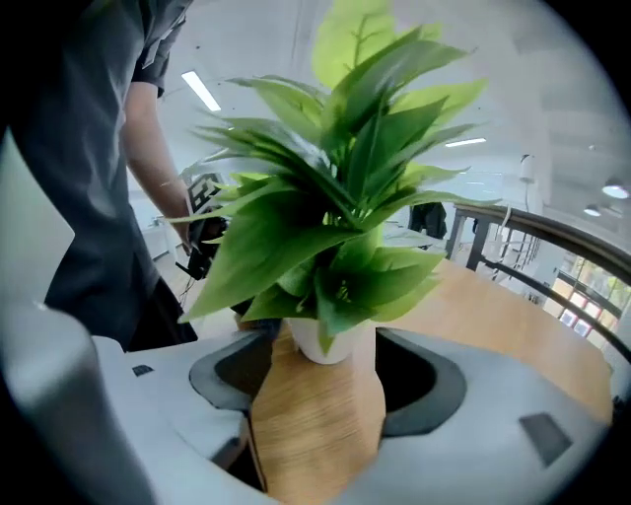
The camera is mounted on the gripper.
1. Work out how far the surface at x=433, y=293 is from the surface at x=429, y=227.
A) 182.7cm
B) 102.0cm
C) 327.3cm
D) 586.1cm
A
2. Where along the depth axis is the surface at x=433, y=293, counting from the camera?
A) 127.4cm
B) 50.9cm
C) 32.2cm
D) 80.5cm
C
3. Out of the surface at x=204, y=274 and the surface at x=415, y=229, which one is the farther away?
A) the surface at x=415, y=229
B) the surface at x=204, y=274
A
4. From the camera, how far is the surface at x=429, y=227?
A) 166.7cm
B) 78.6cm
A
